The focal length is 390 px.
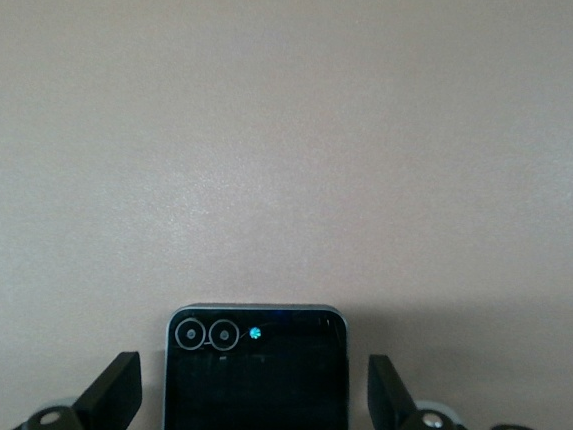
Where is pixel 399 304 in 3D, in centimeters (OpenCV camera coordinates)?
(4.9, 3.9, 16.7)

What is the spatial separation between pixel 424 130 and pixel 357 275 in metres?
0.073

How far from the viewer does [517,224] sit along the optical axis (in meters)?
0.170

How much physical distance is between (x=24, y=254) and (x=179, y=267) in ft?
0.241

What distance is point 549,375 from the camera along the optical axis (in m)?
0.160

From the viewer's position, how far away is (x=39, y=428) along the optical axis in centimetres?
9.9

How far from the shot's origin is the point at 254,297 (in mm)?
170

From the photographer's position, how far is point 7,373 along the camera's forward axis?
168 millimetres

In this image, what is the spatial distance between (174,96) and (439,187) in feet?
0.428

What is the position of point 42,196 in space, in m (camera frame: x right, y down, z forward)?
(-0.115, -0.009, 0.180)

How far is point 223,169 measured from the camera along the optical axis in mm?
179

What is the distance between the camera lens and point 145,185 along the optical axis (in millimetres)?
179

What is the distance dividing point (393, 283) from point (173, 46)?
153 mm

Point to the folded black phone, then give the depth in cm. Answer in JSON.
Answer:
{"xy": [256, 383], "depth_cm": 15.5}

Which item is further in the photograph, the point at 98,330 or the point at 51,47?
the point at 51,47

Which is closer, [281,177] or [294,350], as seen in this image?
[294,350]

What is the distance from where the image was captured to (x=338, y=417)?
0.503 feet
